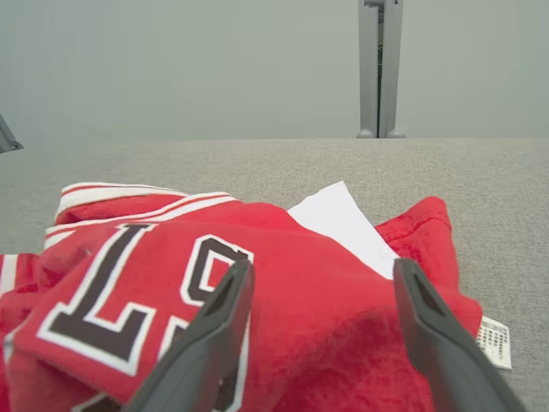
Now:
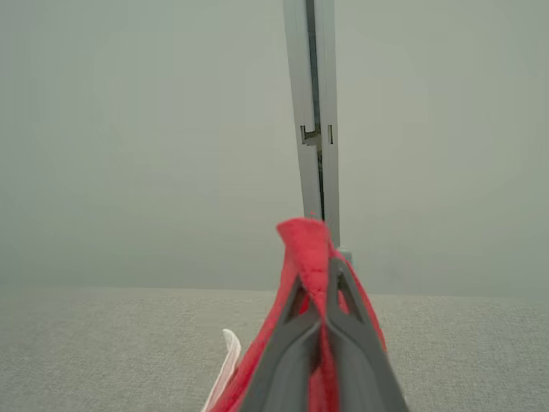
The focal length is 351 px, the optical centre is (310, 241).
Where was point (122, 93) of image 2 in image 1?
out of view
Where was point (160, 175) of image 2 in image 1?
[211, 50]
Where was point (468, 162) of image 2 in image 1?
[543, 23]
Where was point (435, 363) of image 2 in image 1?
[531, 164]
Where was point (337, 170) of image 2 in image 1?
[399, 35]
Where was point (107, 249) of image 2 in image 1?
[155, 138]
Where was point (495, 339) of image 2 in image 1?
out of view
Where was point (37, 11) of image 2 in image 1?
out of view
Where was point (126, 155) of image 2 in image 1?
[176, 28]
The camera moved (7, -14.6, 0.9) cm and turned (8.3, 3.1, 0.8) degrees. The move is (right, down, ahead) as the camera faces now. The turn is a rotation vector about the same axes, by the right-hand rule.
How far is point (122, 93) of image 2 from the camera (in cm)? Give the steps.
Same point in image 1: out of view, so can't triangulate
Estimated depth ≈ 66.8 cm
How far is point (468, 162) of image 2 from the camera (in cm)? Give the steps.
Same point in image 1: (543, 23)
Lens distortion: too large to triangulate
Estimated depth ≈ 64.5 cm
